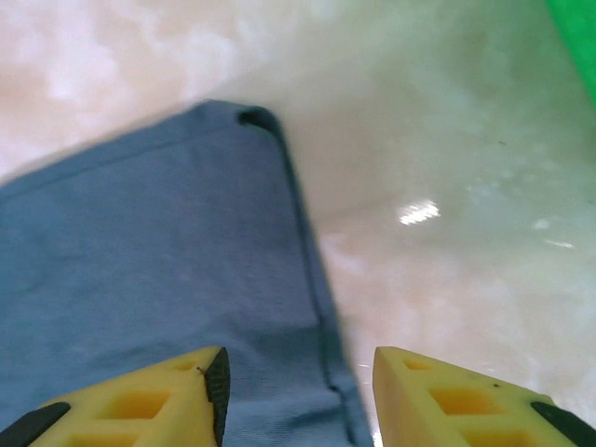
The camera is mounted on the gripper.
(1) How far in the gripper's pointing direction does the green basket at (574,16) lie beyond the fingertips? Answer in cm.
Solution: 4.7
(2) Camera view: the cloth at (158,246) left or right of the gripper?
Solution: left
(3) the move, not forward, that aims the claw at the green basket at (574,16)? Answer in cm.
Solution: right by 7.6, then up by 8.1
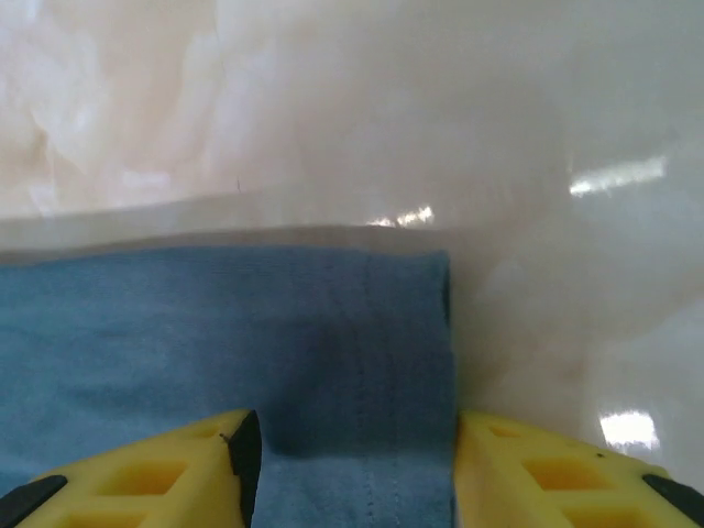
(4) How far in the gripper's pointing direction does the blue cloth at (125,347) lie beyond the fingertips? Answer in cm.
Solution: 1.9
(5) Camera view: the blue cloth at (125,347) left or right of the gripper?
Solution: left
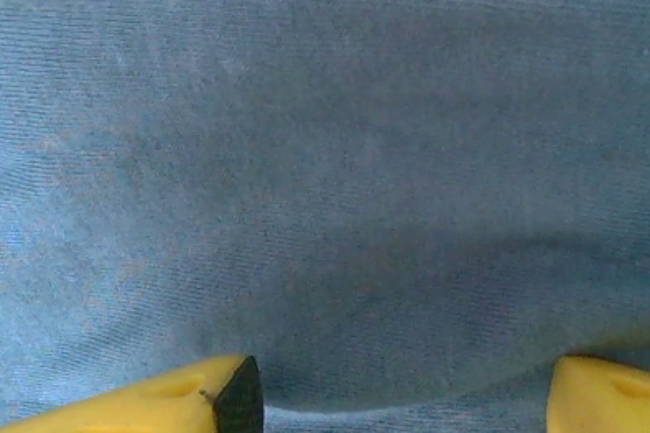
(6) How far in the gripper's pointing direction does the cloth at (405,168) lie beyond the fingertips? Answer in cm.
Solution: 1.0
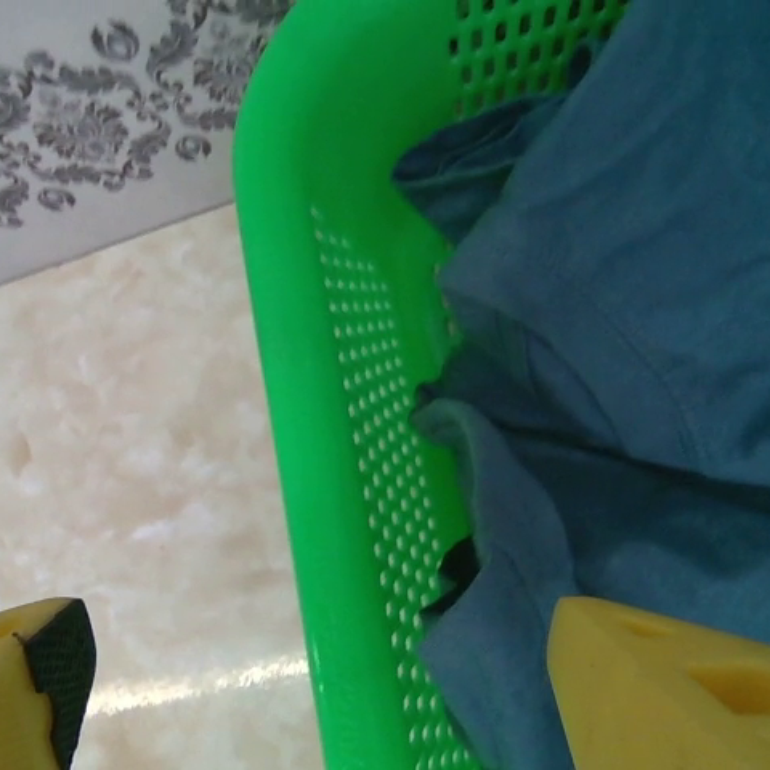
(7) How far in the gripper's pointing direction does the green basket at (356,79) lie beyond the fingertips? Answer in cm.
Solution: 13.2
